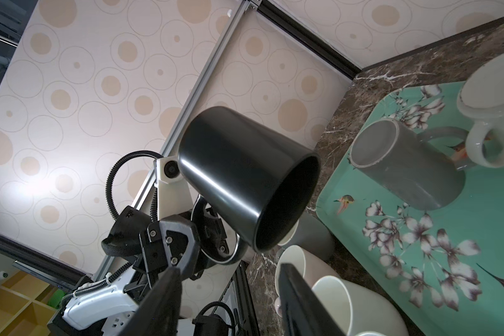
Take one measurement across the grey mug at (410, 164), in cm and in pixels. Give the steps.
Actual span ≈ 9.7 cm
Opposite edges: (406, 202), (415, 132)
Span in pixels = √((415 − 406)² + (202 − 132)²) = 71 px
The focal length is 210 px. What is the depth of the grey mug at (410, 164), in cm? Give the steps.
Depth = focal length × actual span ÷ span in pixels = 210 × 9.7 ÷ 71 = 28.7 cm
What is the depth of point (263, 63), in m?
0.704
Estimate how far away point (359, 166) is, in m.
0.296
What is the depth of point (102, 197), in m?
0.702
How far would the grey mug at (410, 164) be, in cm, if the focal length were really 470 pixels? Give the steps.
Depth = focal length × actual span ÷ span in pixels = 470 × 9.7 ÷ 71 = 64.2 cm
